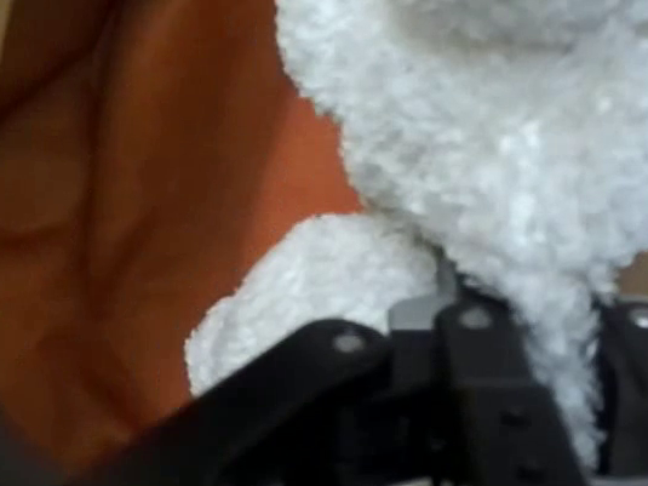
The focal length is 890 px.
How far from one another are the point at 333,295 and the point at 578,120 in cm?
4.9

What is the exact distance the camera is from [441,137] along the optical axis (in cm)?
13.2

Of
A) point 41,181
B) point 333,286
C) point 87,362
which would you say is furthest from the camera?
point 87,362

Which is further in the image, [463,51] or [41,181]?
[41,181]

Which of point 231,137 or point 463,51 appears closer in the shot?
point 463,51

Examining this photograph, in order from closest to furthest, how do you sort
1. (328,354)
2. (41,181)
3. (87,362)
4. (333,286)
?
(328,354), (333,286), (41,181), (87,362)

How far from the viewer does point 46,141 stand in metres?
0.467

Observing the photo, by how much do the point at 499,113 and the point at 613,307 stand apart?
1.30 inches

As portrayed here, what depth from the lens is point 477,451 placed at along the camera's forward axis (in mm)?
92

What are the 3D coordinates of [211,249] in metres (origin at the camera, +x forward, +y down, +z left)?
(0.469, 0.003, 0.059)

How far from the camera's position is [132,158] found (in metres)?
0.453

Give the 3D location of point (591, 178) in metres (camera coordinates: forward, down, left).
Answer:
(0.123, -0.009, -0.037)

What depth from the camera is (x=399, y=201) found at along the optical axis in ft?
0.464

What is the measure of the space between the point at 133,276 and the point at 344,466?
385 millimetres

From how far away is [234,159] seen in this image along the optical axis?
43.9cm

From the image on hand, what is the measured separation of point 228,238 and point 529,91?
1.138ft

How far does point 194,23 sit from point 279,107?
0.181 feet

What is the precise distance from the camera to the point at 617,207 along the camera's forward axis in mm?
123

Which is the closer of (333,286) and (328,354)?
(328,354)

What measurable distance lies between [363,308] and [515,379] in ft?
0.138

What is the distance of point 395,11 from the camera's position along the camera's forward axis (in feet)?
0.425

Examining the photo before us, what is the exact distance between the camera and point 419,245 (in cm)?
14.8

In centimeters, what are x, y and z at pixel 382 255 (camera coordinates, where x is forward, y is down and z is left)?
(14.9, 0.2, -1.0)
